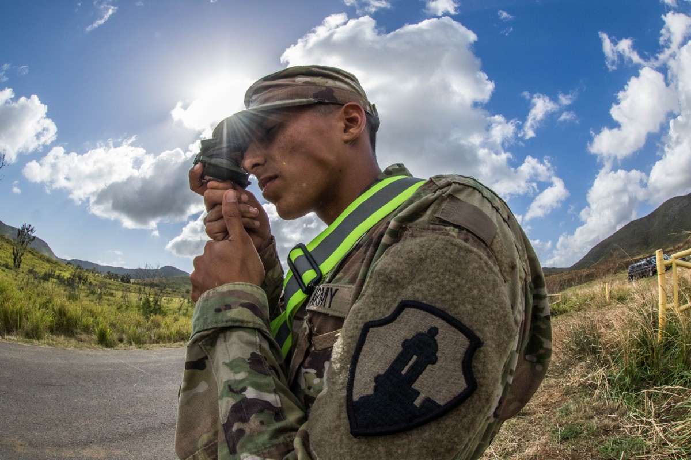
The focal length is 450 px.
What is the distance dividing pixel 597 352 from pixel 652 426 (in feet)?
6.64

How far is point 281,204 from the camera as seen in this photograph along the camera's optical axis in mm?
1704

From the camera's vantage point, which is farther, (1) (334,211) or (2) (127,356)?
(2) (127,356)

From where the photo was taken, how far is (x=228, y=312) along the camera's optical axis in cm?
120

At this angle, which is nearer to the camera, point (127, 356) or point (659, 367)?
point (659, 367)

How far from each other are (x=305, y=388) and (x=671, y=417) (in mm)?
4504

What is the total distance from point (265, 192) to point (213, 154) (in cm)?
28

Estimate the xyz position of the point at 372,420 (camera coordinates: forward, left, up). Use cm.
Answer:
(86, -5, -36)

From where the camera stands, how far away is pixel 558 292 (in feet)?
68.7

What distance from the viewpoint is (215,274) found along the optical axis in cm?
136

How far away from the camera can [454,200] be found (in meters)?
1.02

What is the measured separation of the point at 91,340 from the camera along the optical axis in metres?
9.30

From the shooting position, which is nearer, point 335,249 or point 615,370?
point 335,249

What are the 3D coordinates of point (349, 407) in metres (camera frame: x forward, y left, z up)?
(0.88, -0.01, -0.35)

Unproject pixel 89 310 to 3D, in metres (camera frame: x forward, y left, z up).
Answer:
(11.05, 6.27, -1.98)

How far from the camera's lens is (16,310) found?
8.59 metres

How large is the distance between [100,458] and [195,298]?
3971 mm

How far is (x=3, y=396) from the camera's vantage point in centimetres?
530

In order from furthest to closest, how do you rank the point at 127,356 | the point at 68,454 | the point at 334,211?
the point at 127,356
the point at 68,454
the point at 334,211

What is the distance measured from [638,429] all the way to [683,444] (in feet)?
1.89

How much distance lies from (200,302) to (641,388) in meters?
5.27

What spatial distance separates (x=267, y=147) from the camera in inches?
67.4

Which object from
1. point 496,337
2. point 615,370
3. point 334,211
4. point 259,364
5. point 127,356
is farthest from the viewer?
point 127,356
